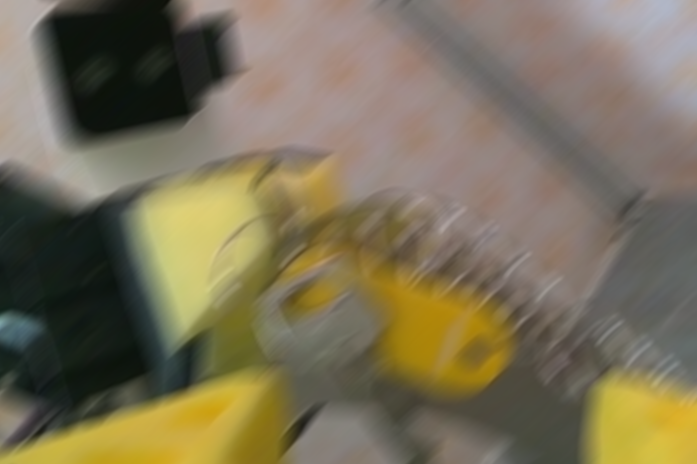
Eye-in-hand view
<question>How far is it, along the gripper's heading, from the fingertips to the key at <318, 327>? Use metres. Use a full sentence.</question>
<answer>Depth-wise, along the approach, the key at <318, 327> lies in front of the fingers by 0.048m.</answer>
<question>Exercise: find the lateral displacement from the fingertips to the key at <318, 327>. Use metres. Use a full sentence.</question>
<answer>Lining my fingers up with the key at <318, 327> takes a sideways move of 0.025m to the left.</answer>
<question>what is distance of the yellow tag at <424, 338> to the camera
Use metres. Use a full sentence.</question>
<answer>From where the picture was taken, the yellow tag at <424, 338> is about 0.151m away.</answer>
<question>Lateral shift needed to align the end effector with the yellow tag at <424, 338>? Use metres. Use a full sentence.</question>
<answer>The side-to-side move that centers the gripper on the yellow tag at <424, 338> is 0.003m to the left.</answer>
